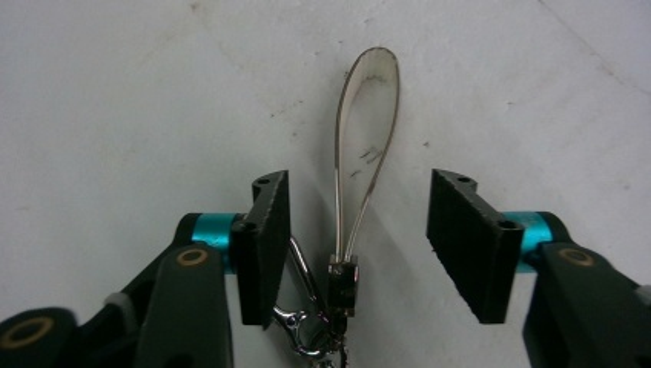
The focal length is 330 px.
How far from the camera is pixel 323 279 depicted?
110mm

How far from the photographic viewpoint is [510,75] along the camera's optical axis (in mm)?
125

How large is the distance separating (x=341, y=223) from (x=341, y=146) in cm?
2.7

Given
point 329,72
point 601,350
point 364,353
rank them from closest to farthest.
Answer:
point 601,350 → point 364,353 → point 329,72

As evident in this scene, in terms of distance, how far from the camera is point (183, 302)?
54 millimetres

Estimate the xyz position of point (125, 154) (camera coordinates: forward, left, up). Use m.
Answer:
(0.123, 0.074, 0.011)

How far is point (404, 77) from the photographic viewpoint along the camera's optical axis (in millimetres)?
125

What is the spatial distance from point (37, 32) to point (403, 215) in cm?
16.3

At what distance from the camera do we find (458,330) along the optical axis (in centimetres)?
10.4

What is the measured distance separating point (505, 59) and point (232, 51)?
4.17 inches

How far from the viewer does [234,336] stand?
0.10 meters

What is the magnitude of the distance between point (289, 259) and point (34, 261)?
0.294 ft

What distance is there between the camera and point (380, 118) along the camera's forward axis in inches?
4.72

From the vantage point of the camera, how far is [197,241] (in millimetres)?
74

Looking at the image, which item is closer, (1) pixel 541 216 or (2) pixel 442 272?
(1) pixel 541 216

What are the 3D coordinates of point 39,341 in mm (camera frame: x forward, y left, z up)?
(49, 42, -23)

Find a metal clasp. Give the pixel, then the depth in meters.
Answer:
(344, 284), 0.098 meters

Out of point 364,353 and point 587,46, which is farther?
point 587,46
